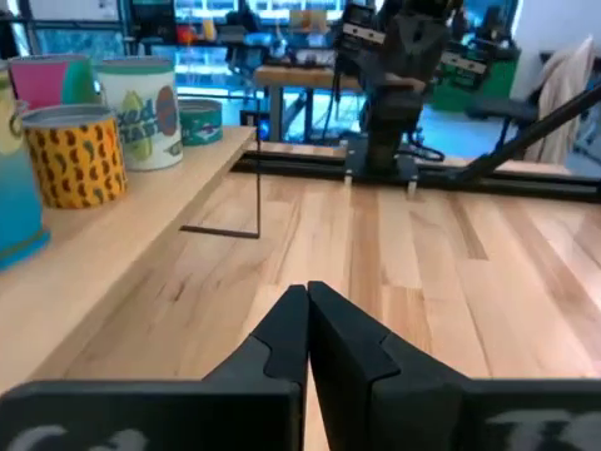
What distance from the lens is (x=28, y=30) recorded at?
4.205 metres

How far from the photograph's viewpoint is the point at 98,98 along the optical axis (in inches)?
13.31

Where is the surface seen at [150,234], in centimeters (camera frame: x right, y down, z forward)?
(-9.1, 0.6, 23.9)

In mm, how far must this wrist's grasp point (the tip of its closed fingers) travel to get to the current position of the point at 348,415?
43

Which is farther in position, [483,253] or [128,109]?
[483,253]

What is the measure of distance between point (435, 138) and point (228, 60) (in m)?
1.879

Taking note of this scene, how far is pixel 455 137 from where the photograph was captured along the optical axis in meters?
3.530

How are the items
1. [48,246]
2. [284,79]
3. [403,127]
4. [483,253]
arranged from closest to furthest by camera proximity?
[48,246], [483,253], [403,127], [284,79]

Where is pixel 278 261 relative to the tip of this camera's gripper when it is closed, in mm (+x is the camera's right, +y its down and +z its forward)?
(-28, 23, 379)

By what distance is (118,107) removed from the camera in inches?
12.03

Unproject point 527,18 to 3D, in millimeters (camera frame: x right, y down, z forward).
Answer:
(1948, -1787, 3657)

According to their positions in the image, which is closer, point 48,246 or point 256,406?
point 256,406

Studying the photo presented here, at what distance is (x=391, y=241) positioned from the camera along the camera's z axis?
546 millimetres

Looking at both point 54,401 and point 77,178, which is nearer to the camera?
point 54,401

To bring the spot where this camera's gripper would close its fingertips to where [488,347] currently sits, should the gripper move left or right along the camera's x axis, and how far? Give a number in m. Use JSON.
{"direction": "right", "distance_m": 0.170}

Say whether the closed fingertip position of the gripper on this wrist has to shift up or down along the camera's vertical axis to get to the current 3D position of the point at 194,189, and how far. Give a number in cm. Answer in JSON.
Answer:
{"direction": "up", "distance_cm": 4.7}

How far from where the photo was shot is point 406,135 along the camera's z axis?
2.314 ft

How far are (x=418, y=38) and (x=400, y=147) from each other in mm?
273

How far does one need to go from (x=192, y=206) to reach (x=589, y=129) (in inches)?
170.42

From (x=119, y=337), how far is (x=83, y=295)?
200 mm

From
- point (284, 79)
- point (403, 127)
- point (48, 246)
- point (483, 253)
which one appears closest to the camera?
point (48, 246)

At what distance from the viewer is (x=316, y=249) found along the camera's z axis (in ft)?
1.697

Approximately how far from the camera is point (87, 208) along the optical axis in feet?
0.873

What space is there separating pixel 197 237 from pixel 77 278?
335mm

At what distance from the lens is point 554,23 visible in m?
3.633

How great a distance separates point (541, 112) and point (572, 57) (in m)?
0.298

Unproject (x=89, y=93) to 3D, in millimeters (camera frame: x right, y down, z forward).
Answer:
(-179, -112, 329)
